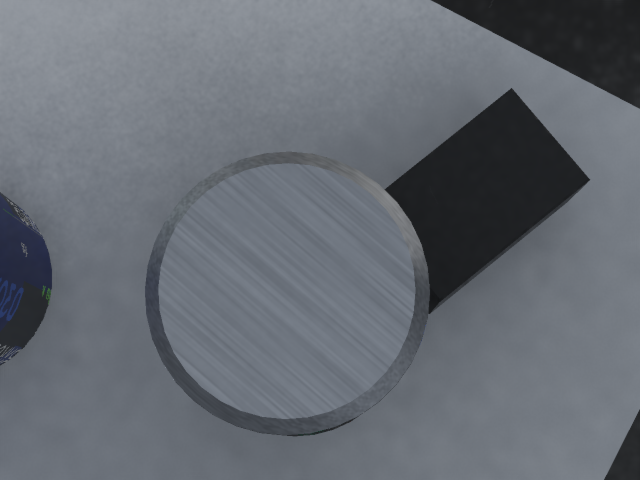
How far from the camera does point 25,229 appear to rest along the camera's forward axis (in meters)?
0.41

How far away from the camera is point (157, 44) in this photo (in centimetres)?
45.7

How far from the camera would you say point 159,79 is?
45.5cm

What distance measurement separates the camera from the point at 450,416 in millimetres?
437

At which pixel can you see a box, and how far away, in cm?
(484,192), 40.8 cm

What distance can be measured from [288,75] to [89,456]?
147mm

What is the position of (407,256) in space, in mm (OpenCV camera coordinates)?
(23, 4, 334)

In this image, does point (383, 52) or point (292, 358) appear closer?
point (292, 358)

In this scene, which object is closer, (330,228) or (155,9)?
(330,228)

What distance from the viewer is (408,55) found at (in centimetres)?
45.6

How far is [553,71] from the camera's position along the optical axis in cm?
45.5

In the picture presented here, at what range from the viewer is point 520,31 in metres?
0.63

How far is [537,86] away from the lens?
454mm

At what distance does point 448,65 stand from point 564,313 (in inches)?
3.75

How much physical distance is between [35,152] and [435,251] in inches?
5.77

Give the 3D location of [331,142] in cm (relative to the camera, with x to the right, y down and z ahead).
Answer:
(0.4, -3.4, 45.1)

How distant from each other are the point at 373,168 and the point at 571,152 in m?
0.07
